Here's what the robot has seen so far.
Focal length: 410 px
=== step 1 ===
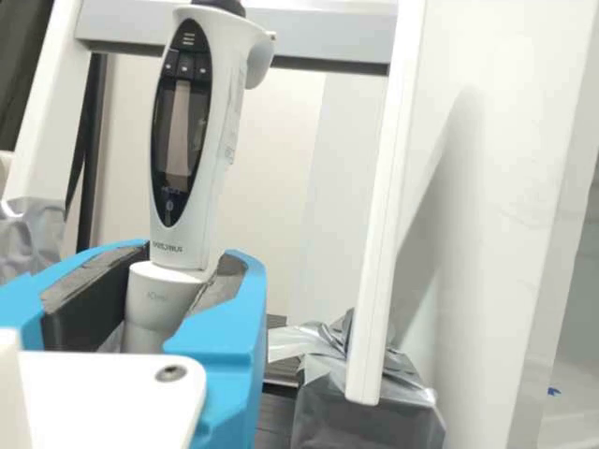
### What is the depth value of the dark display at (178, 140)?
approximately 0.116 m

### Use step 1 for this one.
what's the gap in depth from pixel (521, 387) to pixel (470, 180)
approximately 0.049 m

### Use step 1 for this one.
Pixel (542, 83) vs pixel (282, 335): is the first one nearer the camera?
yes

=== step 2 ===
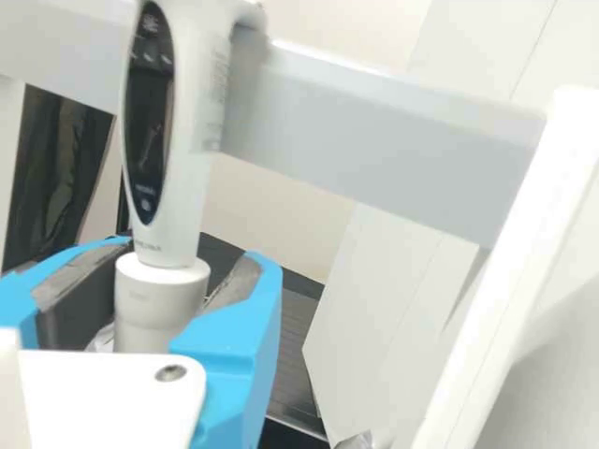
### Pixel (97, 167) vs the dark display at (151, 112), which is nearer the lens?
the dark display at (151, 112)

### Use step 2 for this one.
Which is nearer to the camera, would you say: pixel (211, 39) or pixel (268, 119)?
pixel (211, 39)

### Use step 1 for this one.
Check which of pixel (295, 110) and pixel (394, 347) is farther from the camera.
pixel (295, 110)

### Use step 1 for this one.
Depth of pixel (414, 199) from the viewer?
approximately 0.366 m

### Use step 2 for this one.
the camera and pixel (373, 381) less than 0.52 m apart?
yes

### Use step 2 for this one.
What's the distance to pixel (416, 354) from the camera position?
approximately 0.291 m

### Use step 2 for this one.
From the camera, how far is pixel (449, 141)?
approximately 0.149 m

